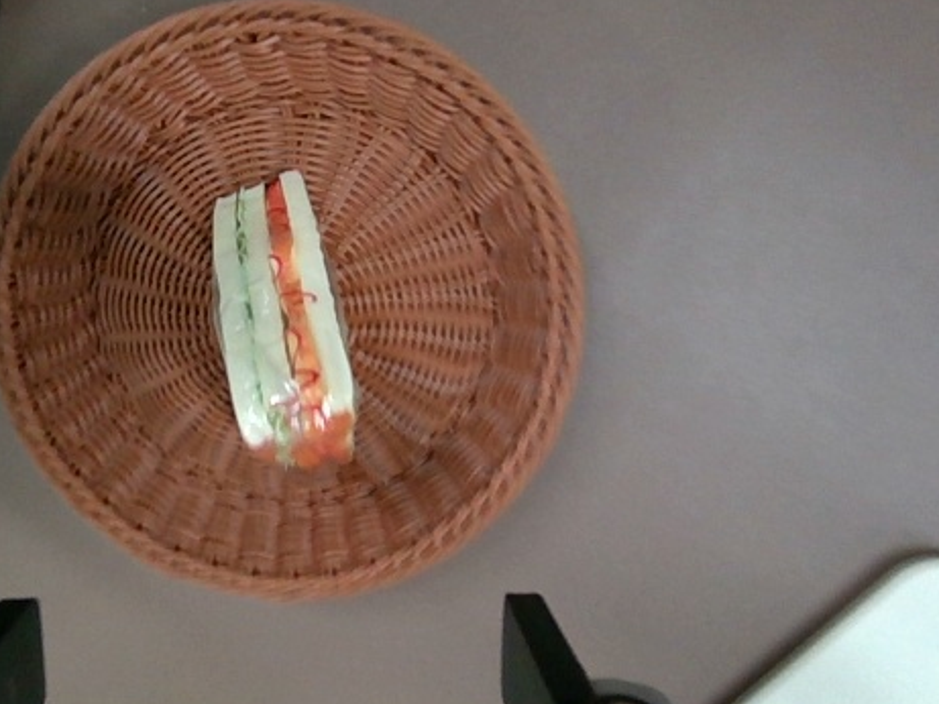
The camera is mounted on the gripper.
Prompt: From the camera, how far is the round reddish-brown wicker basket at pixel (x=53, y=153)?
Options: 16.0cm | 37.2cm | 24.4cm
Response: 37.2cm

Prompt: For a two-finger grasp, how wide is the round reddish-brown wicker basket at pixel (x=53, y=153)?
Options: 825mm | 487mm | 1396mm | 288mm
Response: 288mm

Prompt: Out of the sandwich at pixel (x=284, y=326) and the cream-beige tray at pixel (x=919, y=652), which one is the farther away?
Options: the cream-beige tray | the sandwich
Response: the cream-beige tray

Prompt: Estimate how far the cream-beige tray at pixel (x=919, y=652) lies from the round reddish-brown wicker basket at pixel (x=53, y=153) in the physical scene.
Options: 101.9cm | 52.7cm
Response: 52.7cm

